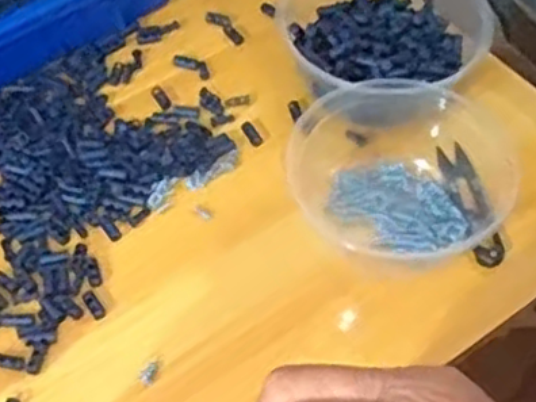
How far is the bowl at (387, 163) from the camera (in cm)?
54.0
